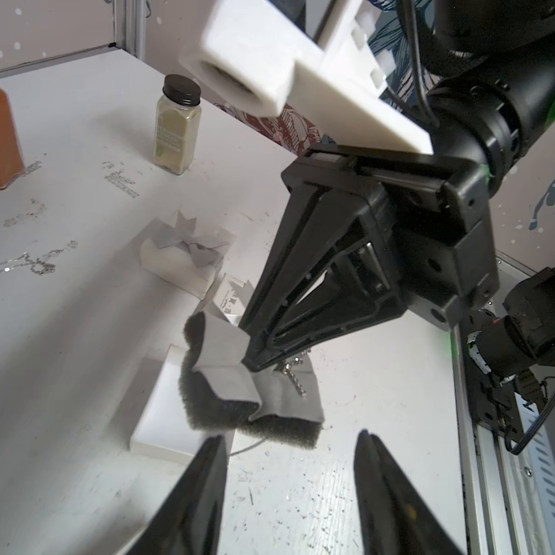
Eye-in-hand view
how far should the hand go to the side and up or down to be in front of the pale spice jar at <179, 108>
I need it in centimeters. left: 13.2, up: 8.2
If the gripper moves 14 cm in the direction it points, is it still short of the pale spice jar at <179, 108>, or not? yes
